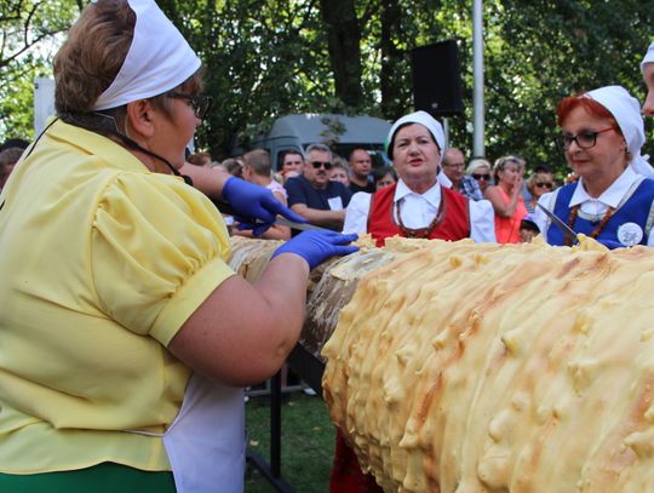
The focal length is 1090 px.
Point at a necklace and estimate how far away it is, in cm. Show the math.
Location: (420, 230)
Endpoints: (397, 225), (443, 217)
Apparent size = √((443 - 397)² + (225 - 217)²) = 47 px
Actual size ≈ 14.4 cm
Depth = focal length × actual size / apparent size = 1090 × 14.4 / 47 = 334.0 cm
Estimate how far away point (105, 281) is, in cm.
193.3
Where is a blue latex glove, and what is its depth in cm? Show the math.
Location: (317, 246)
Endpoints: (273, 253), (357, 247)
Apparent size = √((357 - 273)² + (253 - 247)²) = 84 px
Actual size ≈ 17.7 cm
Depth = focal length × actual size / apparent size = 1090 × 17.7 / 84 = 229.7 cm
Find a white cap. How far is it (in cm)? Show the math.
Location: (423, 121)
Endpoints: (389, 131), (442, 127)
Apparent size = √((442 - 389)² + (131 - 127)²) = 53 px
Actual size ≈ 17.3 cm
Depth = focal length × actual size / apparent size = 1090 × 17.3 / 53 = 355.8 cm
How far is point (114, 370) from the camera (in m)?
1.971
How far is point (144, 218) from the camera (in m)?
1.931
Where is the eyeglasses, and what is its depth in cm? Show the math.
Location: (579, 138)
Endpoints: (556, 143), (614, 129)
Apparent size = √((614 - 556)² + (143 - 129)²) = 60 px
Actual size ≈ 16.2 cm
Depth = focal length × actual size / apparent size = 1090 × 16.2 / 60 = 294.3 cm
